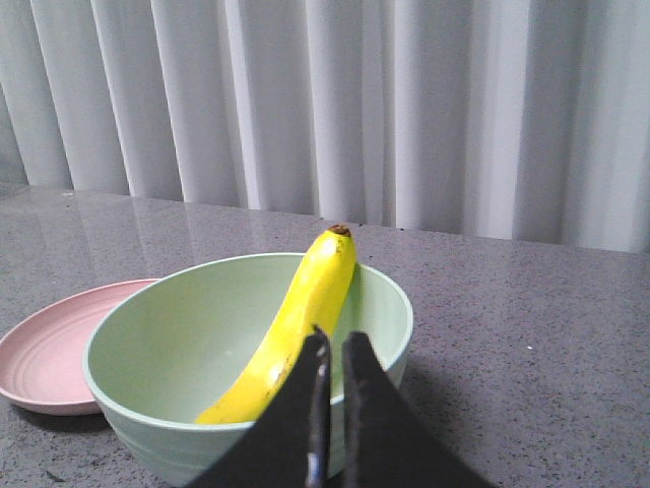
Query: What's the camera depth reading for the spot at (x=188, y=99) in m?
Result: 0.815 m
Query: Check whether the spot at (x=585, y=237) lies at a greater depth than the spot at (x=285, y=291).
Result: yep
Query: Where along the depth axis is the spot at (x=88, y=369), counting from the camera in m?
Result: 0.274 m
Query: Work out which of the spot at (x=435, y=349) and the spot at (x=325, y=178) is closer to the camera.
Result: the spot at (x=435, y=349)
Query: How far back from the lens is the spot at (x=207, y=67) in m?
Result: 0.787 m
Query: How far is the spot at (x=188, y=99) away from the spot at (x=585, y=237) in m?
Result: 0.625 m
Query: Tell me how far it is between the spot at (x=325, y=178) and the spot at (x=207, y=67). Measure in m.
Result: 0.258 m
